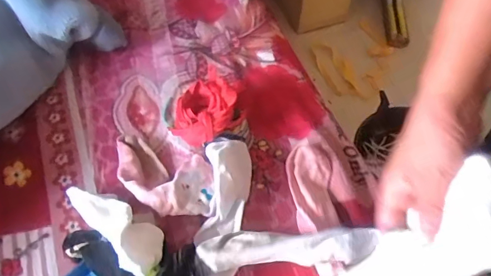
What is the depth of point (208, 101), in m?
0.590
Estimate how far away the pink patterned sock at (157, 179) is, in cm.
57.6
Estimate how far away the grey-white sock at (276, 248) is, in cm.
50.1
